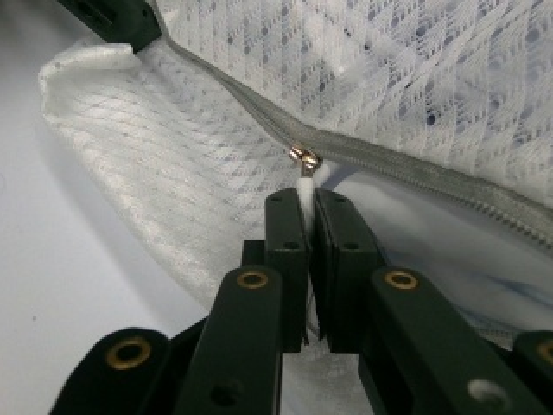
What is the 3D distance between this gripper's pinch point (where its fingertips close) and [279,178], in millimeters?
19

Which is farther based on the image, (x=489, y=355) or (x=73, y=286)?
(x=73, y=286)

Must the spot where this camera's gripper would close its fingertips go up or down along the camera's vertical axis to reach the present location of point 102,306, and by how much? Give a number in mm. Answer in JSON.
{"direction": "down", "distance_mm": 28}

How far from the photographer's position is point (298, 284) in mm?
75

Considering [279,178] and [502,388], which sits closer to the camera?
[502,388]

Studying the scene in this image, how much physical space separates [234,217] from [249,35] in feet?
0.178

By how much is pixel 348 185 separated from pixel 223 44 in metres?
0.055

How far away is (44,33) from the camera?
0.173 m

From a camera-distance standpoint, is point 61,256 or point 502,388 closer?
point 502,388

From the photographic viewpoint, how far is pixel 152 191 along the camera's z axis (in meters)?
0.108

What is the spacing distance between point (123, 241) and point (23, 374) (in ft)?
0.184

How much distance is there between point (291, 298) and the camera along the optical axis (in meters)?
0.076

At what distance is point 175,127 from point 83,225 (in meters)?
0.056

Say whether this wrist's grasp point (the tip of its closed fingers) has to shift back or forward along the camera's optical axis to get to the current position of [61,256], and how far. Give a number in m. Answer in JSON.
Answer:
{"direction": "forward", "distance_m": 0.029}

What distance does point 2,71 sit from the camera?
0.547 feet

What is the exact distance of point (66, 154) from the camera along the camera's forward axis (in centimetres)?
15.4

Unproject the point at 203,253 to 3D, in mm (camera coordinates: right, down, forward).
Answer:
(-20, 13, 104)

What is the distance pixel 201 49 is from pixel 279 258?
78mm

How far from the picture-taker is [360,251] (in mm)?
70

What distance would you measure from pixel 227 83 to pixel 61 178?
0.274 ft

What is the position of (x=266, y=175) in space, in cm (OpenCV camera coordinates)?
(-0.3, -1.0, 11.8)

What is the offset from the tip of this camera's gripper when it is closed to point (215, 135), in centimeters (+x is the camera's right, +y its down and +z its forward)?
(-2.8, -3.3, 1.4)

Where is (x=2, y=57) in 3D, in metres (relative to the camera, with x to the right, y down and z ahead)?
(-0.126, -0.069, 0.169)

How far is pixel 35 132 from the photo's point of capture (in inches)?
6.19

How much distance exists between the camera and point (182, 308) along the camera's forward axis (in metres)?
0.135
